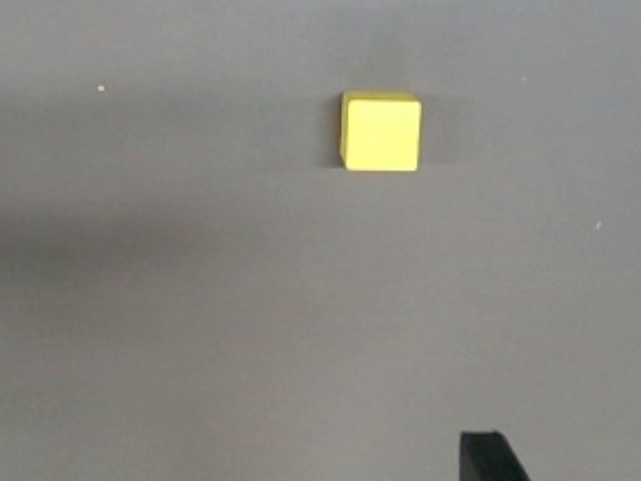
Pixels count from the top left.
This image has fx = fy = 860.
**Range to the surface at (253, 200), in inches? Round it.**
I'd estimate 26 inches.

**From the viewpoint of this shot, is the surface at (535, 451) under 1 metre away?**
Yes.

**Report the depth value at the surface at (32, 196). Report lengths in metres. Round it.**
It's roughly 0.64 metres from the lens.

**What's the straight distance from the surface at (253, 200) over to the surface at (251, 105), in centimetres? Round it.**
~7 centimetres

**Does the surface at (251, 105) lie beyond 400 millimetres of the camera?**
Yes.

